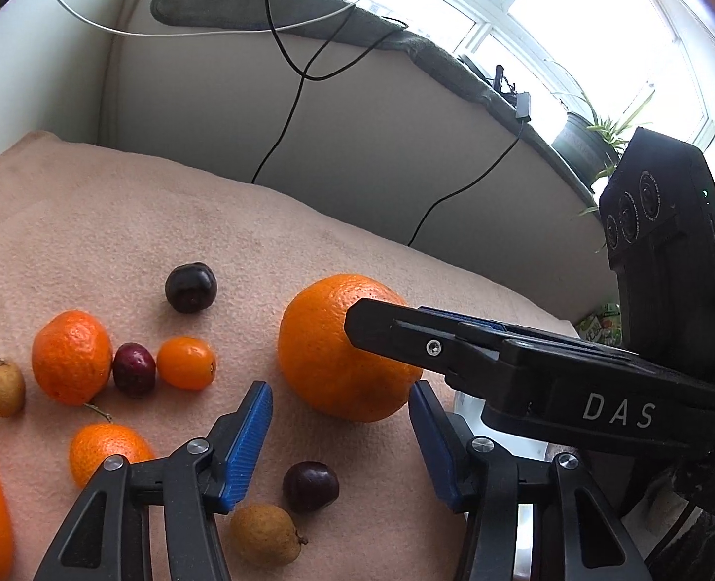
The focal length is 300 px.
i need the depth for the spot at (179, 357)
=> I'd say 11.1 cm.
How far away from the viewer does the spot at (395, 393) sit?
=> It's about 12.5 cm away.
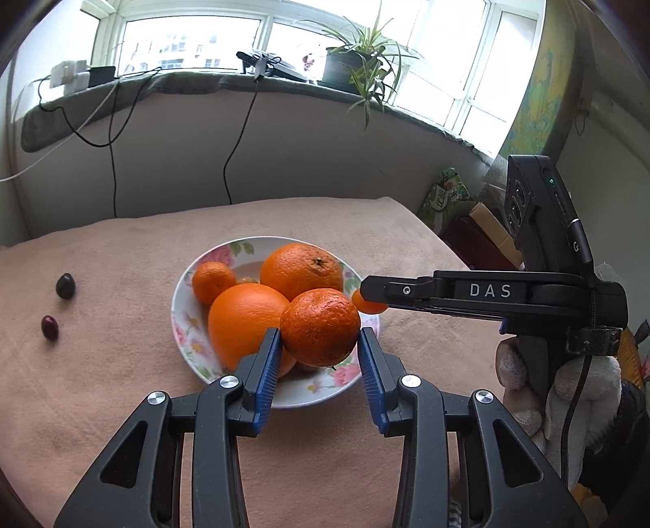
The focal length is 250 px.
i need the depth for the spot at (288, 147)
=> I'd say 46.8 cm.
How far away from the viewer does the spot at (254, 346) sit?
=> It's about 14.0 cm away.
